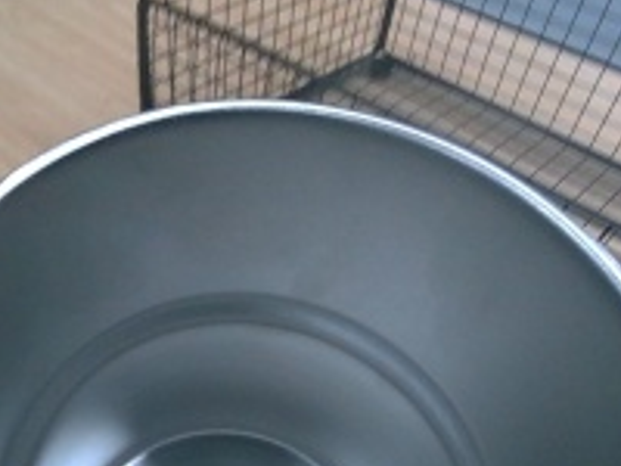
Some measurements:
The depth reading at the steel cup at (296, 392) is 10 centimetres.
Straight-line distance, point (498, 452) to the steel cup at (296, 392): 3 centimetres.
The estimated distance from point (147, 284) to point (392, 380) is 4 centimetres.
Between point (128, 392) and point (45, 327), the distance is 2 centimetres.
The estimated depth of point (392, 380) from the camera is 10 centimetres.
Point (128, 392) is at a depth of 9 centimetres.
